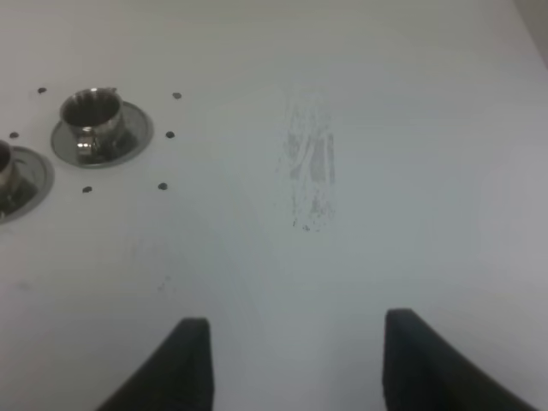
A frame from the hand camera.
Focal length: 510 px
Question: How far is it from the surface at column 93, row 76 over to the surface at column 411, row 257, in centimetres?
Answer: 38.2 cm

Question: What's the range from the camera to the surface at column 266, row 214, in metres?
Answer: 0.427 m

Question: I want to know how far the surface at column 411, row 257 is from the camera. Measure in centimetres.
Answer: 39.4 cm

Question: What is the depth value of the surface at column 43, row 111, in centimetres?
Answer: 52.2 cm

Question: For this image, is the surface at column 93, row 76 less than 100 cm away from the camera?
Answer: yep

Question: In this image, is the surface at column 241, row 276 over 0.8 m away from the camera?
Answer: nope

